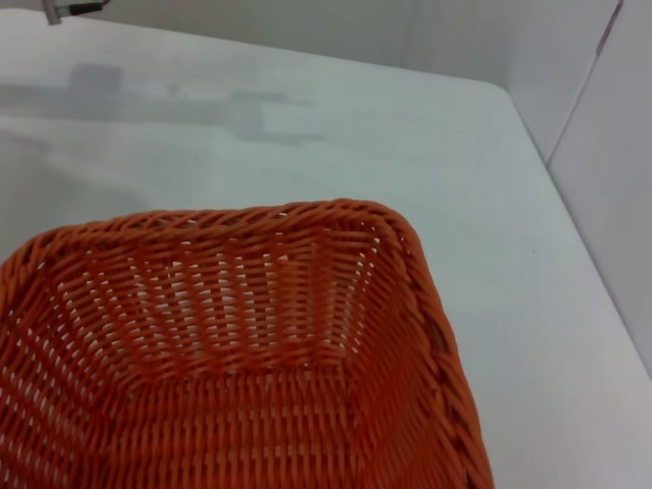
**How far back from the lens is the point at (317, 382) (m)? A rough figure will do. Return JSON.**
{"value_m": 0.36}

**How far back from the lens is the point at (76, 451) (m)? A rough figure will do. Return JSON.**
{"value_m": 0.30}

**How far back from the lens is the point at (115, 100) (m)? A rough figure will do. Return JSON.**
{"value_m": 0.57}

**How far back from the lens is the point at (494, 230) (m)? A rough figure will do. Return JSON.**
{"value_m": 0.51}

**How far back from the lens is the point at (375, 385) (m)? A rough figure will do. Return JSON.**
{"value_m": 0.33}

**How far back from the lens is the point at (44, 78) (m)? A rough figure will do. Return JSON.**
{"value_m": 0.58}

